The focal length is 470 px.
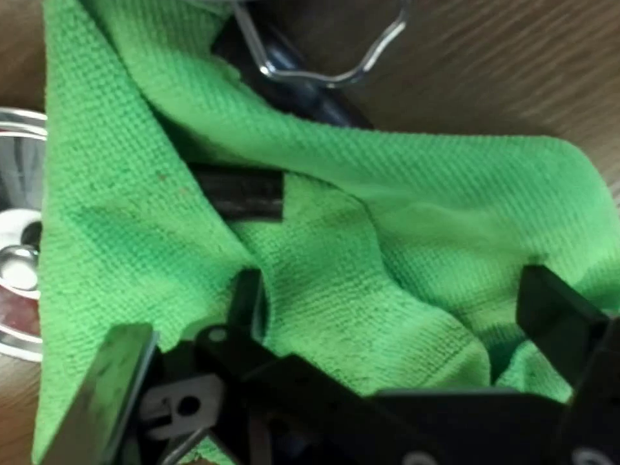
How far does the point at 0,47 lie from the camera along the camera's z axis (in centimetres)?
13.0

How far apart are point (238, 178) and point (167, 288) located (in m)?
0.041

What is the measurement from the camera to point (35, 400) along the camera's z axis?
0.197 meters

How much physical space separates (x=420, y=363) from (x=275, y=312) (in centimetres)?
5.2

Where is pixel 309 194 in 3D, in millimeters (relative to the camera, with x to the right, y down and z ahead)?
(0, -11, 143)

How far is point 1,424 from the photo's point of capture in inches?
8.02

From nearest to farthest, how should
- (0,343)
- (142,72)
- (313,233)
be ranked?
1. (142,72)
2. (313,233)
3. (0,343)

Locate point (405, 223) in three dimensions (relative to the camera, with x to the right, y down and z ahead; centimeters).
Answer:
(3.0, -0.3, 14.8)

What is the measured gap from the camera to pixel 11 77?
0.440 feet

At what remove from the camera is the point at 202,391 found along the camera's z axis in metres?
0.113

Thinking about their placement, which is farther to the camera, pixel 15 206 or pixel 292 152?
pixel 15 206

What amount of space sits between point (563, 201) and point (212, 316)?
0.367 ft

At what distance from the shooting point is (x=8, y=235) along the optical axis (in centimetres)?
15.6

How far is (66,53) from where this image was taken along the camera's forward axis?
12.1 centimetres

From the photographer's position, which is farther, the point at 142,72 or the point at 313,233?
the point at 313,233

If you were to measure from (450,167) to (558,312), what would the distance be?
2.09 inches

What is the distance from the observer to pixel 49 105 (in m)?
0.127
